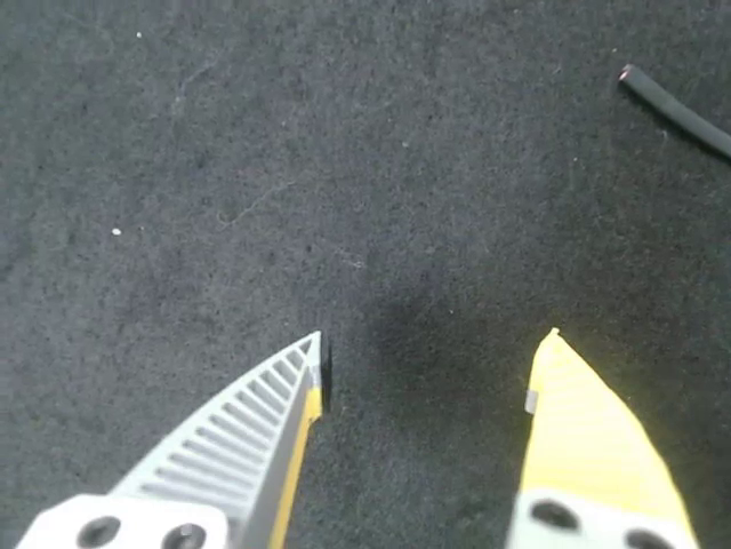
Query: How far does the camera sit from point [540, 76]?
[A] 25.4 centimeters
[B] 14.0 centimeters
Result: B
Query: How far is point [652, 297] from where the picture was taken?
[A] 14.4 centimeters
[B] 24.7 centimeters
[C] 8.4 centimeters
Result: A
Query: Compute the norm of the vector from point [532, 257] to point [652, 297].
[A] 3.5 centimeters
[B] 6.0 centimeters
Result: A
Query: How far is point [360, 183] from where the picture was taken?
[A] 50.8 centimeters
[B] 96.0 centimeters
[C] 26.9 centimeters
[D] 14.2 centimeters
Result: D
